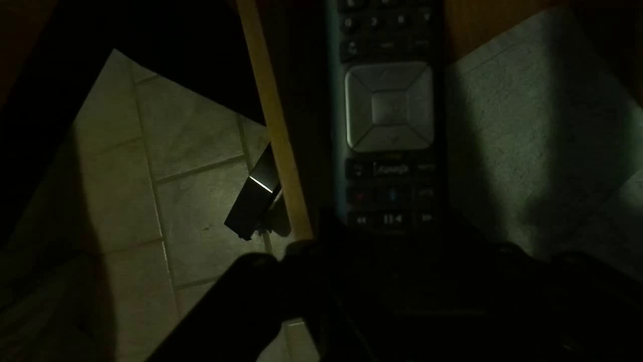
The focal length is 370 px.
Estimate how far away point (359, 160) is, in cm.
14.4
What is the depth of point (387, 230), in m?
0.146
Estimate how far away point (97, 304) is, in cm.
113.1
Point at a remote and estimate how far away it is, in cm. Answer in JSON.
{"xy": [385, 31], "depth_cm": 13.9}
